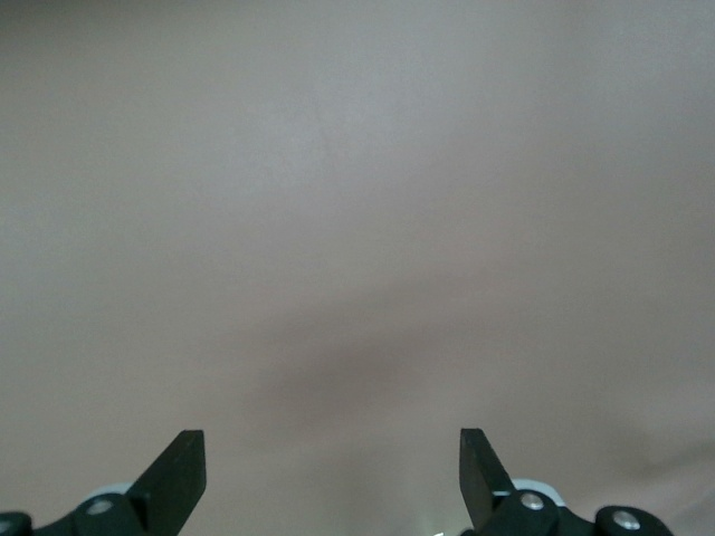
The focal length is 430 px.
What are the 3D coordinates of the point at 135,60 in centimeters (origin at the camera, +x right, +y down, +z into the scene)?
(-28.4, -26.7, 54.0)

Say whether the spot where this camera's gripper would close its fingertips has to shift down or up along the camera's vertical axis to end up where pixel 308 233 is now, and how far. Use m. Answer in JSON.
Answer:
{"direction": "up", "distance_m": 0.115}

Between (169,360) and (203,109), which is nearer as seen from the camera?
(203,109)

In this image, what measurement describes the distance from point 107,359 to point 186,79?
393 mm

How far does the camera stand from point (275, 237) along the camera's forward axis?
0.58m

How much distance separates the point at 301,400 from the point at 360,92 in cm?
43.1

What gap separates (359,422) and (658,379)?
0.45 m

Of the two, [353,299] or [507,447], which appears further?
[507,447]

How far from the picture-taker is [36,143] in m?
0.55

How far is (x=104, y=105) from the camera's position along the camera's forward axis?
1.795 feet

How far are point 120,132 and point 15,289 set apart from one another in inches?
10.20

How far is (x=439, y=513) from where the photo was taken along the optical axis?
0.66m

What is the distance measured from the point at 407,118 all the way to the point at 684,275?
1.497 feet

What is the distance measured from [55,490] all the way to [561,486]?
759 millimetres

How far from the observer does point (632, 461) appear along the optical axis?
66.3 centimetres

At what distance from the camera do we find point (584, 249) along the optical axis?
0.60 m

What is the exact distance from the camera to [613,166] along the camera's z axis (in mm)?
588

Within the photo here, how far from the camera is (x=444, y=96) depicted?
0.56 metres

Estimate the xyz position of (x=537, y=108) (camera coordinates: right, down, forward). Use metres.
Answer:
(0.235, -0.218, 0.571)

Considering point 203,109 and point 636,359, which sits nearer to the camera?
point 203,109

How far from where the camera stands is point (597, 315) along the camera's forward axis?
2.040 ft

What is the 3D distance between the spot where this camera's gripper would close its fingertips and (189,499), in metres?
0.05

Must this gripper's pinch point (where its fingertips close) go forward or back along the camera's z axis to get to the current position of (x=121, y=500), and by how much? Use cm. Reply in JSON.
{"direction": "back", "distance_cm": 5.7}

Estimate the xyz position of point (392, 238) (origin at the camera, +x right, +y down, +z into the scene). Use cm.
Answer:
(4.3, -4.7, 59.1)

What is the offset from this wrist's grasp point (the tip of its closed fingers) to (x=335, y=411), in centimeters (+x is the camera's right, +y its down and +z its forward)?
(-2.6, 13.9, 46.3)
